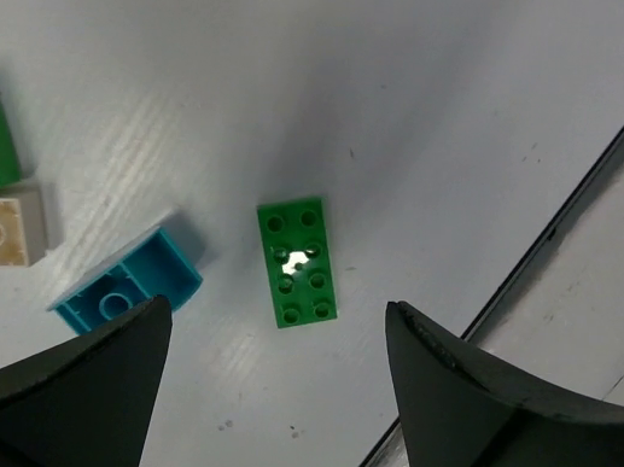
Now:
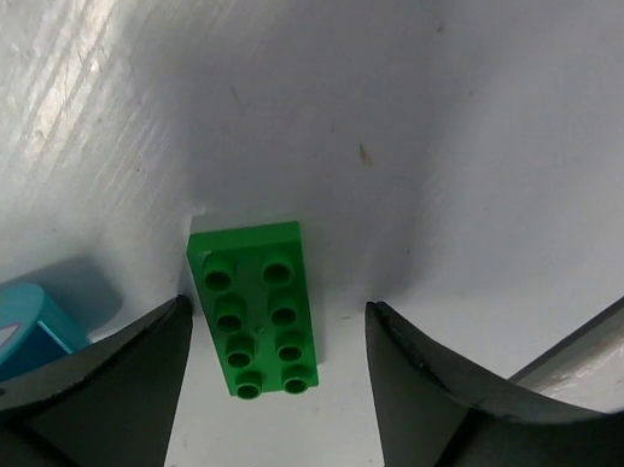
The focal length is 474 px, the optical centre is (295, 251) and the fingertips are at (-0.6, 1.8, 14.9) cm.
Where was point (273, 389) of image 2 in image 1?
[307, 315]
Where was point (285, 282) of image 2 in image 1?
[313, 226]
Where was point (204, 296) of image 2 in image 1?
[263, 233]
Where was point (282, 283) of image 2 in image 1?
[311, 227]
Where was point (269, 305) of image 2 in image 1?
[304, 244]
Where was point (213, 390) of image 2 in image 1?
[264, 325]
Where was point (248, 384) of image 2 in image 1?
[291, 309]
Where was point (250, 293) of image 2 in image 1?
[292, 233]
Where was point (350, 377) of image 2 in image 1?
[358, 321]
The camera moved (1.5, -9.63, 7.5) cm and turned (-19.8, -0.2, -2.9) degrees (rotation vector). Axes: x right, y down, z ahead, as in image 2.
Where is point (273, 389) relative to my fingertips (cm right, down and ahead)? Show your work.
In image 1: (307, 315)
Lens distortion: small
With the camera's turn undone = (307, 315) rotated by (19.8, 0.2, 2.9) degrees = (310, 150)
Disparity in y = 150 − 389 = -239 px
Pixels from centre = 150 − 251 = -101 px
Depth = (focal length × move down − pixels from centre × move ahead) / disparity = (474 × (-9.63) − (-101) × 7.5) / (-239) = (-4564.62 − (-757.5)) / (-239) = -3807.12 / (-239) = 15.9 cm
Right of the camera = (x − centre x) × depth / focal length = (273 − 295) × 15.9 / 474 = -0.7 cm
Down from the camera = (y − centre y) × depth / focal length = (389 − 251) × 15.9 / 474 = 4.6 cm
Offset = (right, down, depth) − fingertips = (-0.7, 4.6, 15.9) − (-0.6, 1.8, 14.9) = (-0.1, 2.8, 1.0) cm
If I closed now, would that point be between the fingertips? no
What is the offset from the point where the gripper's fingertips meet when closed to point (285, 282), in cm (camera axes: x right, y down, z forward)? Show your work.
In image 1: (313, 226)
Lens distortion: small
With the camera's turn undone = (313, 226) rotated by (19.8, 0.2, 2.9) degrees = (322, 53)
Disparity in y = 53 − 282 = -229 px
Pixels from centre = 53 − 251 = -198 px
Depth = (focal length × move down − pixels from centre × move ahead) / disparity = (474 × (-9.63) − (-198) × 7.5) / (-229) = (-4564.62 − (-1485)) / (-229) = -3079.62 / (-229) = 13.4 cm
Right of the camera = (x − centre x) × depth / focal length = (285 − 295) × 13.4 / 474 = -0.3 cm
Down from the camera = (y − centre y) × depth / focal length = (282 − 251) × 13.4 / 474 = 0.9 cm
Offset = (right, down, depth) − fingertips = (-0.3, 0.9, 13.4) − (-0.6, 1.8, 14.9) = (0.3, -0.9, -1.5) cm
If I closed now, would that point be between the fingertips? maybe
